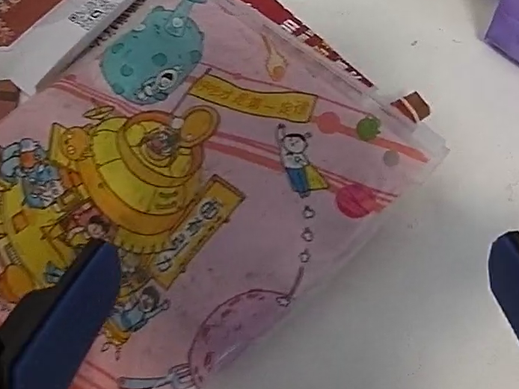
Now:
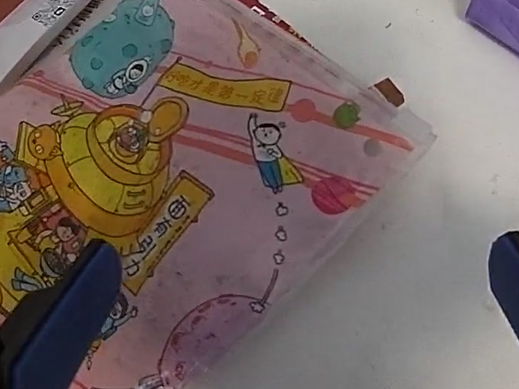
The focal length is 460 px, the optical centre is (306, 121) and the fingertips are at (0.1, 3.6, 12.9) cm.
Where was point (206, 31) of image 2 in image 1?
[235, 45]
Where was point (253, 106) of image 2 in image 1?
[281, 117]
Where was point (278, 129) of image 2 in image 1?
[304, 139]
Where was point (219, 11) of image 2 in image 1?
[247, 26]
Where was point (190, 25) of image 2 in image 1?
[219, 38]
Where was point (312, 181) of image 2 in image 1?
[336, 188]
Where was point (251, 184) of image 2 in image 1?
[280, 188]
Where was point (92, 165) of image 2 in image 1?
[122, 167]
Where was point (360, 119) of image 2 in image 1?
[381, 132]
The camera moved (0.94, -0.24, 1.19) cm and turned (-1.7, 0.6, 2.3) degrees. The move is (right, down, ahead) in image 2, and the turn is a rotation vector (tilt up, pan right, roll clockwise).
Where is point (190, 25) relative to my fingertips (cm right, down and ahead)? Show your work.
In image 1: (219, 38)
Lens distortion: too large to triangulate
Estimated depth ≈ 16.5 cm
Right of the camera ≈ -4.3 cm
Down from the camera ≈ -3.6 cm
Offset = (right, down, depth) − fingertips = (-4.3, -3.6, 16.5) − (0.1, 3.6, 12.9) = (-4.4, -7.2, 3.6) cm
Would closing now pinch that exact spot? no
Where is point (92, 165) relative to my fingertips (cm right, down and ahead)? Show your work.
In image 1: (122, 167)
Lens distortion: too large to triangulate
Estimated depth ≈ 13.7 cm
Right of the camera ≈ -6.9 cm
Down from the camera ≈ 1.4 cm
Offset = (right, down, depth) − fingertips = (-6.9, 1.4, 13.7) − (0.1, 3.6, 12.9) = (-7.0, -2.2, 0.8) cm
Would closing now pinch that exact spot? no
